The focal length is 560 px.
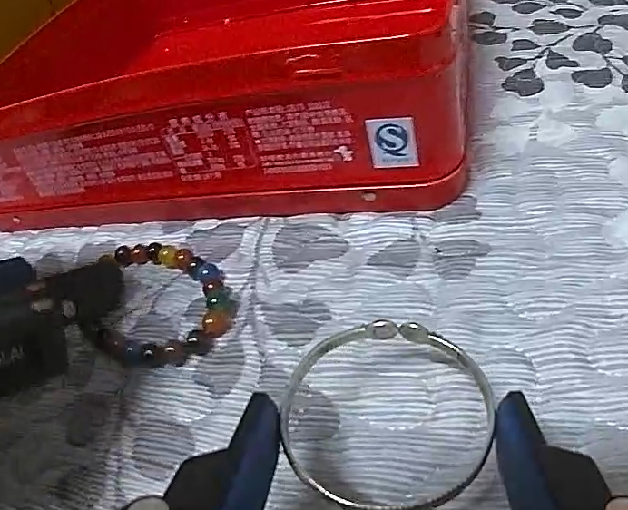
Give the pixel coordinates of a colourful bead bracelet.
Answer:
(182,302)

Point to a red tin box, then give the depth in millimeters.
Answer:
(224,150), 197 millimeters

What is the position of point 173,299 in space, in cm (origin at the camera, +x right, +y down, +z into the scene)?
(-5.1, 1.5, 19.7)

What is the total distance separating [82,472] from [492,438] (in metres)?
0.122

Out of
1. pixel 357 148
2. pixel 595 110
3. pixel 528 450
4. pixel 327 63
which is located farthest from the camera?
pixel 595 110

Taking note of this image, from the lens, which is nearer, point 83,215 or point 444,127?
point 444,127

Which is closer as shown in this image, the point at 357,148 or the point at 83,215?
the point at 357,148

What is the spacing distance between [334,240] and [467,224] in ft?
0.154

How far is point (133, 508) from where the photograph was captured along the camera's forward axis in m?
0.077

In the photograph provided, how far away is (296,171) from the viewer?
19.7cm

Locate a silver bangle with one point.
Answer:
[387, 417]

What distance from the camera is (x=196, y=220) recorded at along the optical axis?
22.7 cm

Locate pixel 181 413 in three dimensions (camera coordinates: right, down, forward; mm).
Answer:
(-41, 47, 161)

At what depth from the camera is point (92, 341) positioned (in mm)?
190

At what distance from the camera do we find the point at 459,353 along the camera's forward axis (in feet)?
0.488

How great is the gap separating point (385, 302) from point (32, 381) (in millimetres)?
106

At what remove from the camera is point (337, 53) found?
0.526ft

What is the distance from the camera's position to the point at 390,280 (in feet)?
0.580

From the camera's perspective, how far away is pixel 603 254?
16.2 cm

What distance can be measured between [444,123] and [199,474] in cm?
13.2
